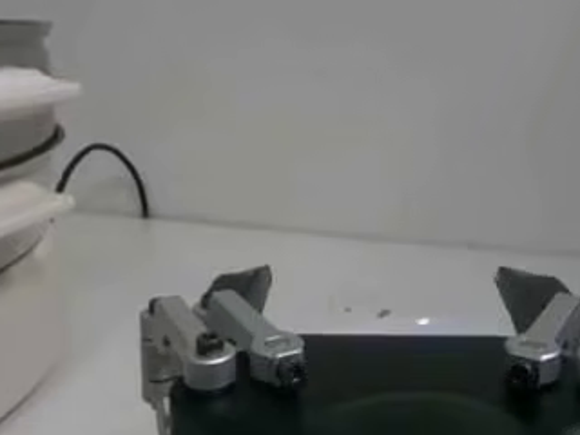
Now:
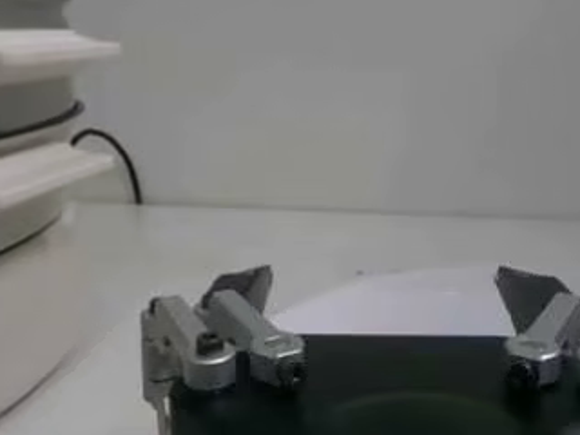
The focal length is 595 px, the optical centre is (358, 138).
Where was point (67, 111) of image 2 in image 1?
[40, 145]
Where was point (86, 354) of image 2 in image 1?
[57, 385]
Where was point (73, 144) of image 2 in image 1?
[83, 155]
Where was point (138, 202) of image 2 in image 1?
[144, 215]
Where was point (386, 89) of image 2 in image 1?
[392, 111]
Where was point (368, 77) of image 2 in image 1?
[374, 98]
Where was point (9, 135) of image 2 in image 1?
out of view
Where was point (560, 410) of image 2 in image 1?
on the gripper
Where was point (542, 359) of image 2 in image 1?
on the gripper
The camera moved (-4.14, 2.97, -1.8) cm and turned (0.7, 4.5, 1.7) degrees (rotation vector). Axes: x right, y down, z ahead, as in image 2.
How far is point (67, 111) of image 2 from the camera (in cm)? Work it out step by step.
Same point in image 1: (40, 145)
Lens distortion: small
With the camera's turn undone = (40, 145) rotated by (-0.7, -4.5, -1.7) degrees = (-22, 163)
Shift in x = -22 - 67 = -89 px
Pixels from centre = -22 - 358 = -380 px
Depth = (focal length * move right - pixels from centre * move ahead) / shift = (595 * (-4.14) - (-380) * (-1.8)) / (-89) = (-2463.3 - 684) / (-89) = -3147.3 / (-89) = 35.4 cm
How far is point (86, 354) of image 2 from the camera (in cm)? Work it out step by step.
Same point in image 1: (57, 385)
Lens distortion: small
With the camera's turn undone = (57, 385) rotated by (-0.7, -4.5, -1.7) degrees = (2, 415)
Shift in x = 2 - 86 = -84 px
Pixels from centre = 2 - 358 = -356 px
Depth = (focal length * move right - pixels from centre * move ahead) / shift = (595 * (-4.14) - (-356) * (-1.8)) / (-84) = (-2463.3 - 640.8) / (-84) = -3104.1 / (-84) = 37.0 cm
